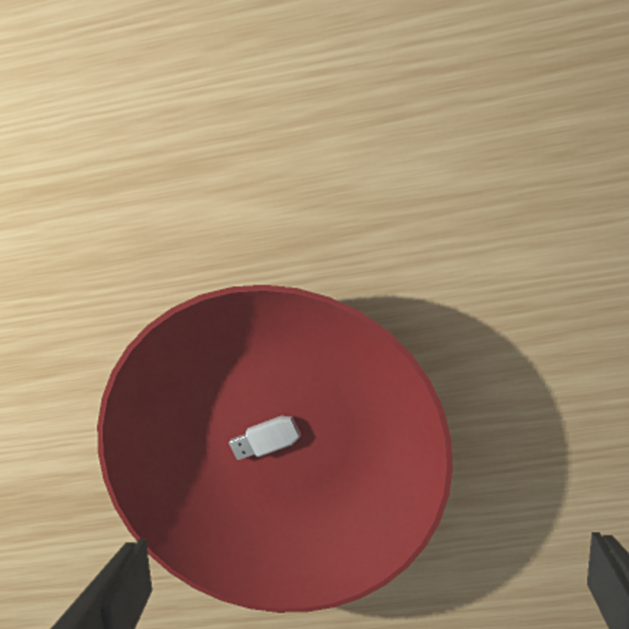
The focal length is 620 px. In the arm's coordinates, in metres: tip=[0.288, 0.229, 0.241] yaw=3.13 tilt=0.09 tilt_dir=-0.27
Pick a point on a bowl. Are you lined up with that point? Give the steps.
Bowl: pixel (298, 495)
Spot straight below the gripper: (395, 350)
Gap right in the picture: about -0.057 m
Gap up in the picture: about -0.099 m
Picture right, in the arm's axes = (cos(yaw), sin(yaw)) = (cos(3.13), sin(3.13)) = (-1.000, 0.012)
Picture up, in the arm's axes = (-sin(yaw), cos(yaw)) = (-0.012, -1.000)
Move = gap right * picture right + gap up * picture up = -0.057 * (-1.000, 0.012) + (-0.099) * (-0.012, -1.000) = (0.058, 0.098) m
Target = tip + move = (0.288, 0.229) + (0.058, 0.098) = (0.346, 0.327) m
Length of the move = sqrt(0.058^2 + 0.098^2) = 0.114 m
Lined up (within 0.02 m)? 0.114 >= 0.02, so no
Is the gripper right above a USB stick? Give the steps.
USB stick: pixel (266, 437)
Spot straight below the gripper: (395, 350)
Gap right in the picture: about -0.072 m
Gap up in the picture: about -0.059 m
Picture right, in the arm's axes = (cos(yaw), sin(yaw)) = (cos(3.13), sin(3.13)) = (-1.000, 0.012)
Picture up, in the arm's axes = (-sin(yaw), cos(yaw)) = (-0.012, -1.000)
Move = gap right * picture right + gap up * picture up = -0.072 * (-1.000, 0.012) + (-0.059) * (-0.012, -1.000) = (0.073, 0.058) m
Target = tip + move = (0.288, 0.229) + (0.073, 0.058) = (0.361, 0.287) m
Length of the move = sqrt(0.073^2 + 0.058^2) = 0.093 m
Lined up (within 0.02 m)? 0.093 >= 0.02, so no
